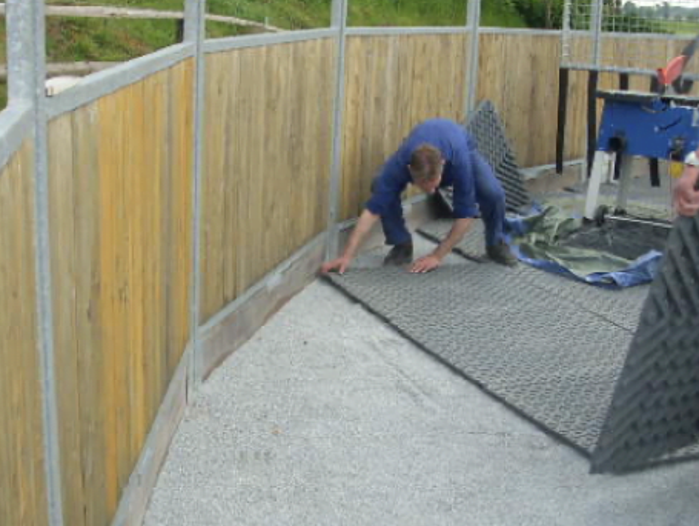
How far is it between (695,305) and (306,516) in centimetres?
157

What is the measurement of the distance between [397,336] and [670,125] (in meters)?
3.13

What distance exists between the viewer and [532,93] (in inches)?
387

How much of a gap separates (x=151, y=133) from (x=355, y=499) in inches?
58.6

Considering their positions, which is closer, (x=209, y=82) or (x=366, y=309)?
(x=209, y=82)

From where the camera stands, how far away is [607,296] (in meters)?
6.73

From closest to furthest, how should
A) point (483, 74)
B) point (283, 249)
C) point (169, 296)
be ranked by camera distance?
point (169, 296) → point (283, 249) → point (483, 74)

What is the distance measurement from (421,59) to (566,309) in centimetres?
246

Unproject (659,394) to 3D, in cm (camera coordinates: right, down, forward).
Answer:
(114, 48, 393)

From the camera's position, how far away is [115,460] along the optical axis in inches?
123

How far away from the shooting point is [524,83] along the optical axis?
9.66m

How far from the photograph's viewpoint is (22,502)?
196 cm

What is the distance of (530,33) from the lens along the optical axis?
9576mm

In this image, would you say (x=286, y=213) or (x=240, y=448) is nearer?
(x=240, y=448)

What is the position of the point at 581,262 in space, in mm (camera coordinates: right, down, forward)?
(1592, -5, 7335)

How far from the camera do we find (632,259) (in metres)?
7.50

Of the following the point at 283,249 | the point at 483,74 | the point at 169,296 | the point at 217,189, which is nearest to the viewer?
the point at 169,296

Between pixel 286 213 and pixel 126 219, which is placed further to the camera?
pixel 286 213

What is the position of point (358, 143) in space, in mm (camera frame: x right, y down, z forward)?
(62, -790, 7145)

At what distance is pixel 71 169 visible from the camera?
237 cm

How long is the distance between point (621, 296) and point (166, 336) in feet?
12.1

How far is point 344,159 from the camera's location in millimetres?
6979

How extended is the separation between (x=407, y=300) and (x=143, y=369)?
291cm
